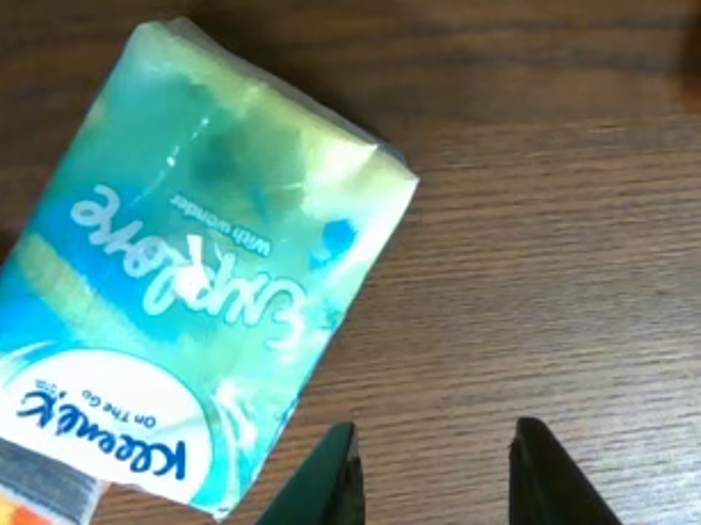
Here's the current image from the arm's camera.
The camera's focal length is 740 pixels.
(1) Measuring x from the photo's centre, increasing to the right, is the teal tissue pack's horizontal error negative or positive?
1. negative
2. positive
Solution: 1
(2) To hold on to the teal tissue pack for as long as possible while panning, which way should the camera go, left or right?
1. left
2. right
Solution: 1
